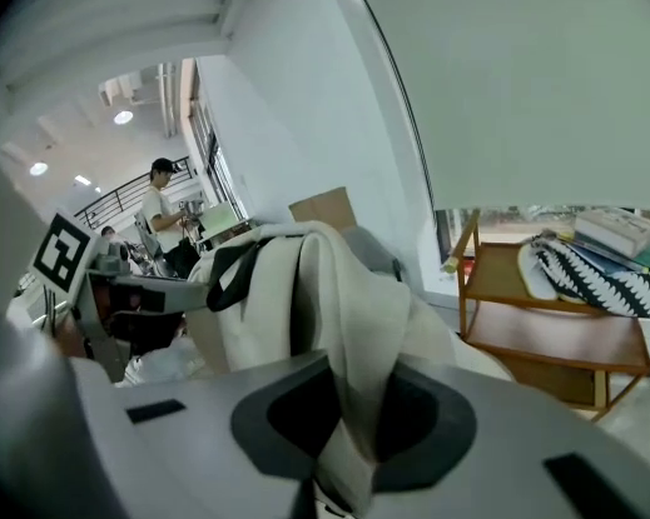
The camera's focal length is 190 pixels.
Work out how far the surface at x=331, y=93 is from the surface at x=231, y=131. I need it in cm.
Looks like 160.7 cm.

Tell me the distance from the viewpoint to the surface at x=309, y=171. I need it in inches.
That's 44.8 in.

